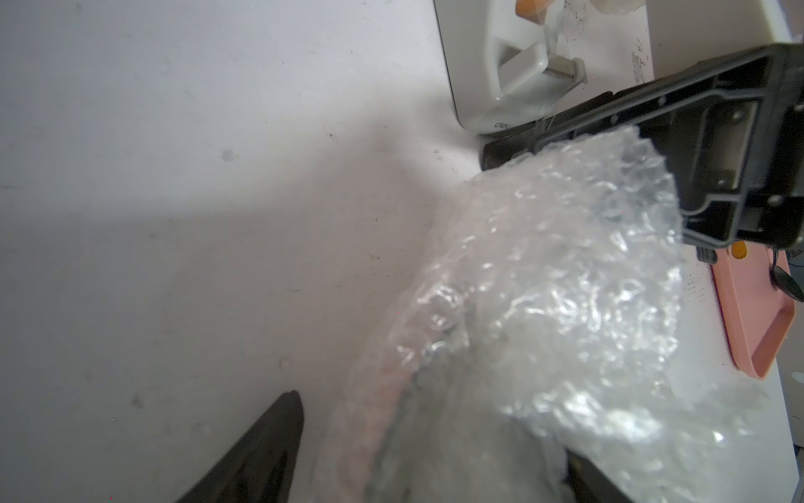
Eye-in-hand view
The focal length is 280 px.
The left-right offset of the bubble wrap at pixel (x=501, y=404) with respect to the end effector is 25 millimeters to the right.
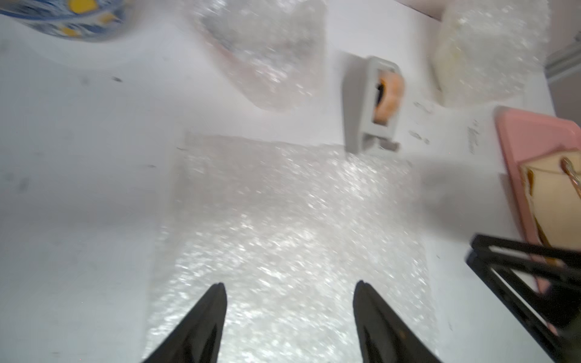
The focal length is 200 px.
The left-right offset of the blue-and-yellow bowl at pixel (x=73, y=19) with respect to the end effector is 182 millimeters to the left.
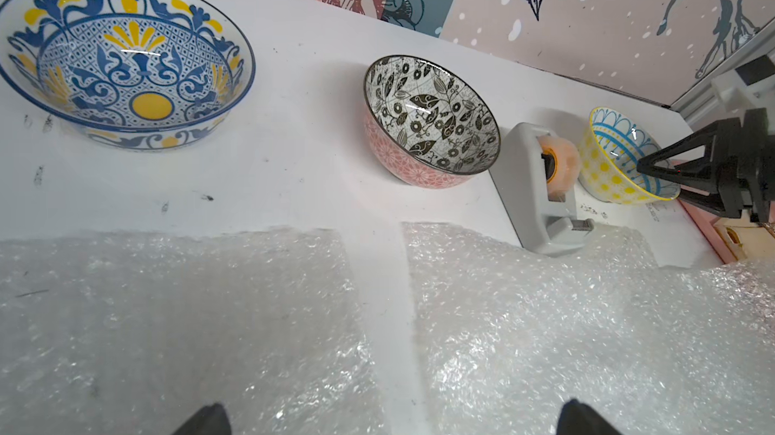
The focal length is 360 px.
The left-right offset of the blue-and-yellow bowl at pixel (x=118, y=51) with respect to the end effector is 178 millimeters to the left.
